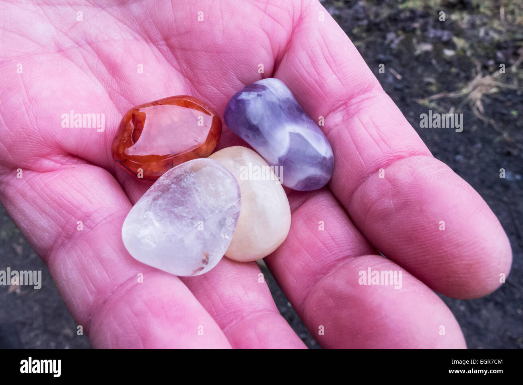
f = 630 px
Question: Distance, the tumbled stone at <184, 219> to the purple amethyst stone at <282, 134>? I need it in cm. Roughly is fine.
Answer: 3 centimetres

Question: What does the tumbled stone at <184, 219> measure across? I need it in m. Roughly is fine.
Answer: 0.02 metres

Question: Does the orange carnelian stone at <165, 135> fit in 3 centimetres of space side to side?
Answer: yep

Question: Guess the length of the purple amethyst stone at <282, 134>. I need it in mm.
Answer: 26 millimetres

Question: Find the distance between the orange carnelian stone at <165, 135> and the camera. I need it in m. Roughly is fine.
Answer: 0.13 metres

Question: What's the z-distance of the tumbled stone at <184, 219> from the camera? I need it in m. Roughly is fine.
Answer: 0.12 metres

